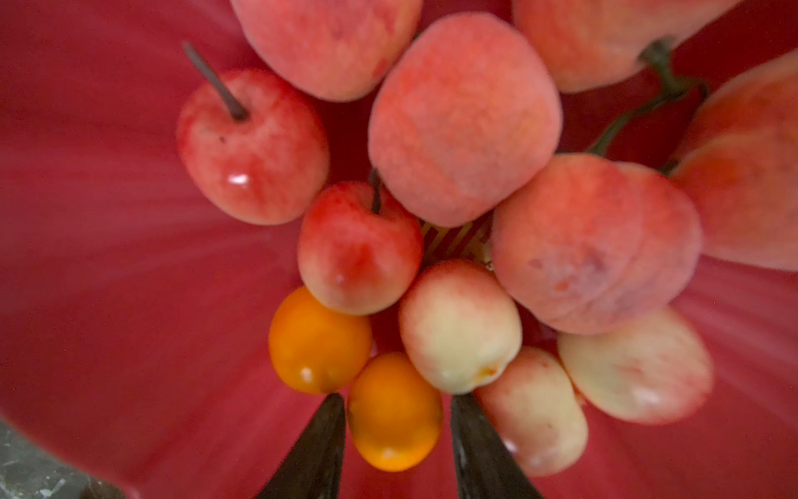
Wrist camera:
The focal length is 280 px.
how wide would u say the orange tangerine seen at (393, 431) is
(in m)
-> 0.026 m
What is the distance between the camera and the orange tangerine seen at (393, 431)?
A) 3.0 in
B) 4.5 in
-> A
